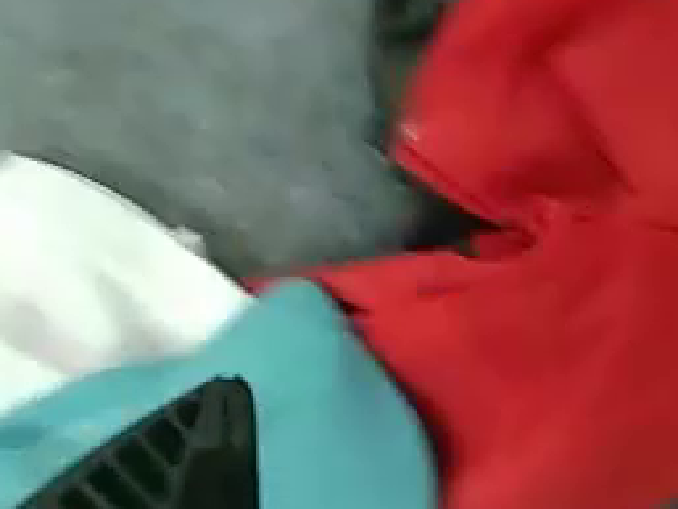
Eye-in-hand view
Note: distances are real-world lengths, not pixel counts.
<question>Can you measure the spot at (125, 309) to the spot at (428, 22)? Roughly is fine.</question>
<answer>around 99 mm</answer>
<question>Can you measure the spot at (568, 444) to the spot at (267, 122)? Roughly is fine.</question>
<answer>around 119 mm</answer>
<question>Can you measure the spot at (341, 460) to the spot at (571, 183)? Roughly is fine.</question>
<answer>around 78 mm</answer>
